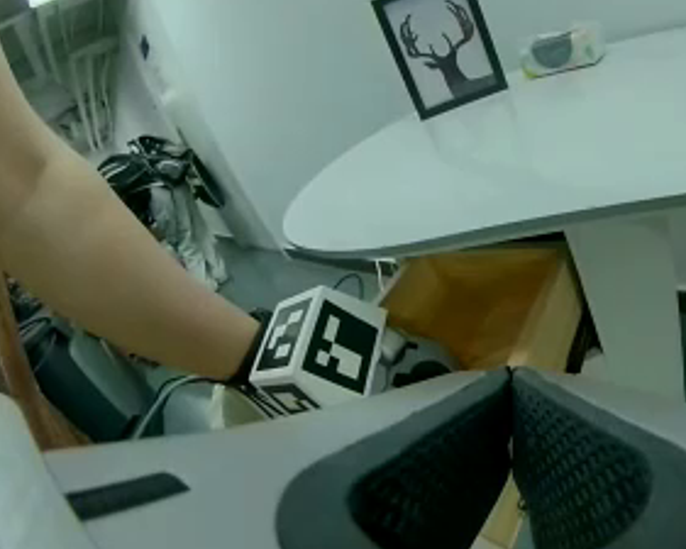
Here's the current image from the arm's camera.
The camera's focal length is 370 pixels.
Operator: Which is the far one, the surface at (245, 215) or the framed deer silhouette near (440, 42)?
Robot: the surface at (245, 215)
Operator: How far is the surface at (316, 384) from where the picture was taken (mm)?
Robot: about 252 mm
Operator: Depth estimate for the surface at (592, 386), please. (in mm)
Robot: about 85 mm
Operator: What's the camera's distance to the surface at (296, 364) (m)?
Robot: about 0.248 m
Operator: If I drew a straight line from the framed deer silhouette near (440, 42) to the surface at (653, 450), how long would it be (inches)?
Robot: about 22.7 in
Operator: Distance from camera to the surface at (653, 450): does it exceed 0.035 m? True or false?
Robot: true
